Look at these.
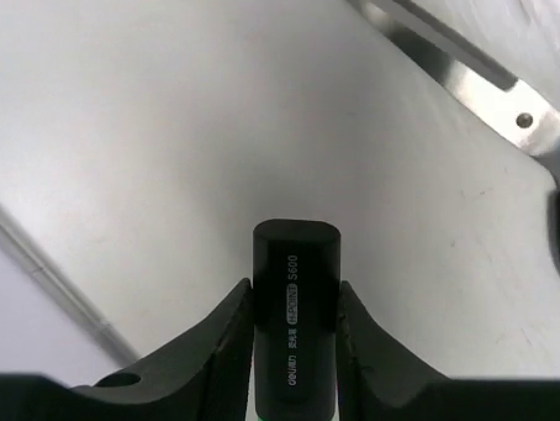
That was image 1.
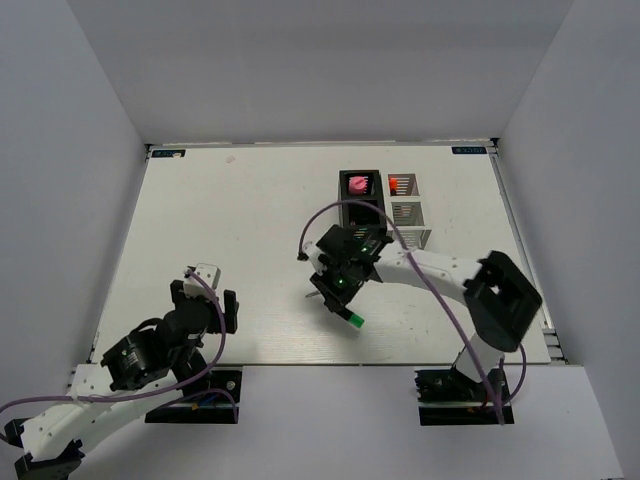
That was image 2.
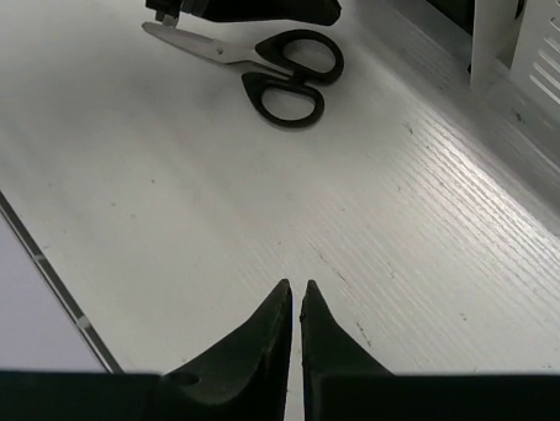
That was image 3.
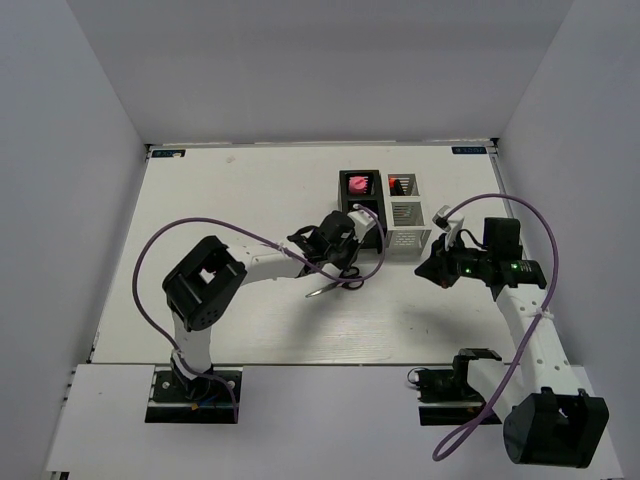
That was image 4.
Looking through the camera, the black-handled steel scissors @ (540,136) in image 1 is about 137 mm away.
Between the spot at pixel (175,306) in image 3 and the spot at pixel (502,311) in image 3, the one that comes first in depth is the spot at pixel (502,311) in image 3.
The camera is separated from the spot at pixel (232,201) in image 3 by 323 mm.
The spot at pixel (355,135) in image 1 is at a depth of 156 mm.
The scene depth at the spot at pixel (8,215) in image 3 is 386 mm.
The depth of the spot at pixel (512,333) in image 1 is 173 mm.
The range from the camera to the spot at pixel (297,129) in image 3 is 314 mm.
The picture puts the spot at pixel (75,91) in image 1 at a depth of 181 mm.
